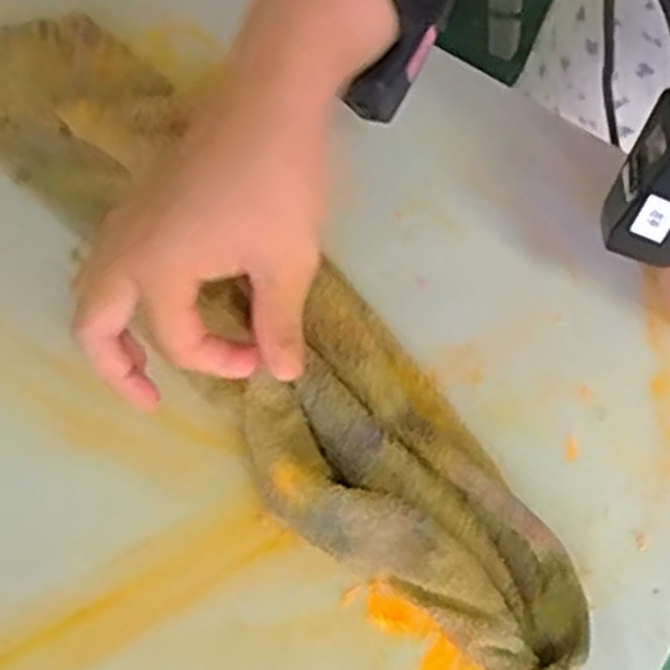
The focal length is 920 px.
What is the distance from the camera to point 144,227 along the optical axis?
344 mm

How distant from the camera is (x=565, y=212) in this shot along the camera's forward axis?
44.7 centimetres

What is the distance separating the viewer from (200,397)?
0.42 meters

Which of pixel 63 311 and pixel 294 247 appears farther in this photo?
pixel 63 311

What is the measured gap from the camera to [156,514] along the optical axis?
0.42m

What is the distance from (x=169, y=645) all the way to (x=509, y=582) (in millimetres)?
143

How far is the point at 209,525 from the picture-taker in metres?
0.41

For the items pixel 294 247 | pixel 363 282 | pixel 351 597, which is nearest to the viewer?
pixel 294 247

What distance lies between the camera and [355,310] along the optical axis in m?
0.42

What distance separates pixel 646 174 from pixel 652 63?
1.020 ft

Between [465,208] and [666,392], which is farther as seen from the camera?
[465,208]

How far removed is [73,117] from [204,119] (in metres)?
0.15

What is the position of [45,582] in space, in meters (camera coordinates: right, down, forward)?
(-0.121, 0.105, 0.411)

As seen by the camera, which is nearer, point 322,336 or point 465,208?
point 322,336

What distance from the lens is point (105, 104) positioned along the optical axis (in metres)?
0.47

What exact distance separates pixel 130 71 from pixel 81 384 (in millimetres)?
160

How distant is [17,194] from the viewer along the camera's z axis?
46.8 centimetres

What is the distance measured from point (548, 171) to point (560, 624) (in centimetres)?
22.3

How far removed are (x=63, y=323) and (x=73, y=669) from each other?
0.15 meters

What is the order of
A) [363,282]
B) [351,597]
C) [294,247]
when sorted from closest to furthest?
[294,247] → [351,597] → [363,282]

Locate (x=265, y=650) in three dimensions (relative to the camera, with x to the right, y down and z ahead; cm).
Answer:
(-2.8, 13.1, 39.0)

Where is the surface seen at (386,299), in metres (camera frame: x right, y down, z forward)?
(0.024, -0.017, 0.428)

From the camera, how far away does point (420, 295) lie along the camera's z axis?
42.9cm
